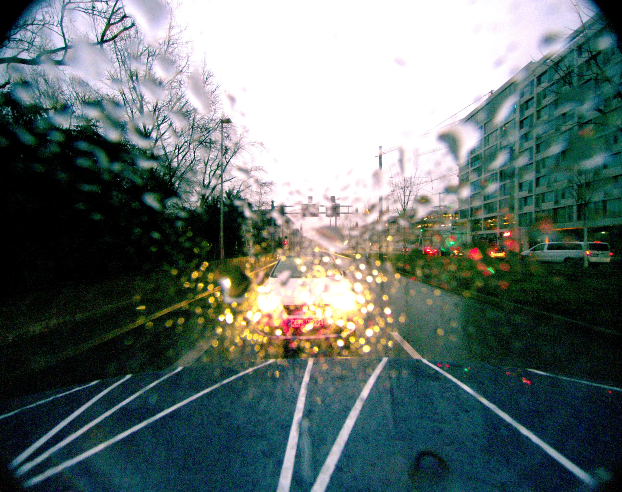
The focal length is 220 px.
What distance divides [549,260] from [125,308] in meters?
26.6

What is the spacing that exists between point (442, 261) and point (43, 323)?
2217 centimetres

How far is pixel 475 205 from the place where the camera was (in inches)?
2097

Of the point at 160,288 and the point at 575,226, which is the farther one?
the point at 575,226

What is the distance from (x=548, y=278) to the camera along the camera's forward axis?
9.26m

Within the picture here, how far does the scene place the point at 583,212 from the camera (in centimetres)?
1384

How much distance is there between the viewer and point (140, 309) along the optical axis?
585 centimetres

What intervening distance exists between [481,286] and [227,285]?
9.83 metres

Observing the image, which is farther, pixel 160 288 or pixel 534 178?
pixel 534 178

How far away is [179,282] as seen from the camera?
24.7 feet

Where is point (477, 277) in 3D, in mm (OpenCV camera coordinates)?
(7525, 1324, 9936)

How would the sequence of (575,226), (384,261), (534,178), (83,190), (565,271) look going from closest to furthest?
(83,190)
(565,271)
(384,261)
(575,226)
(534,178)

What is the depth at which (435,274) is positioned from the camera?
35.5 ft

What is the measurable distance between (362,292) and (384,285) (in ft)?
5.20

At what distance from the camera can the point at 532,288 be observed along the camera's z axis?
7331 mm

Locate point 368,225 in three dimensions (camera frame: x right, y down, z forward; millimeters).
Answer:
(6152, -2485, 23739)

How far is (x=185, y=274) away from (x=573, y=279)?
15.4 m

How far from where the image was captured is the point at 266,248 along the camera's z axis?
34.0 m

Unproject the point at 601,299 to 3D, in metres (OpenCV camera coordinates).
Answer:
(7.64, 1.35, 5.78)

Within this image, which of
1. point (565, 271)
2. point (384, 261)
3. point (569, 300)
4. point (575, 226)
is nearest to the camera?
point (569, 300)

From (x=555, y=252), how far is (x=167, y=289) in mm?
25721

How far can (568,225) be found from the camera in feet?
106

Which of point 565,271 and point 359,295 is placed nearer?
point 359,295
